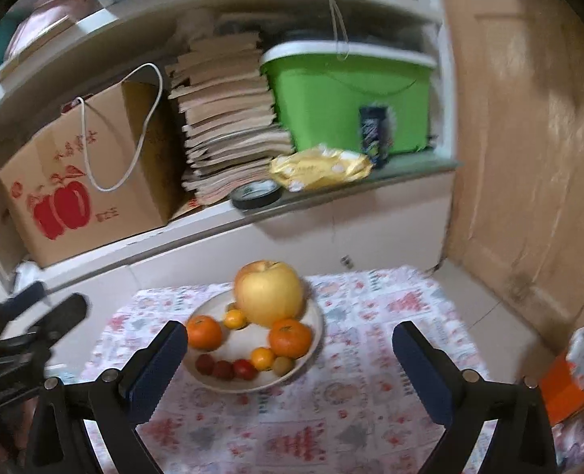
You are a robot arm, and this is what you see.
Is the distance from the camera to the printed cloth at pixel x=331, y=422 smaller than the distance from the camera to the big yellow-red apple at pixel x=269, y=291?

yes

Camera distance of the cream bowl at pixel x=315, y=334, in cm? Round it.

29 cm

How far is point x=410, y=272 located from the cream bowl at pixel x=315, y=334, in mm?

198 mm

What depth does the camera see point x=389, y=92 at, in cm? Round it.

46 cm

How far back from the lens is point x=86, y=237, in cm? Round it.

38 cm

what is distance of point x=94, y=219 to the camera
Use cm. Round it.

37 cm

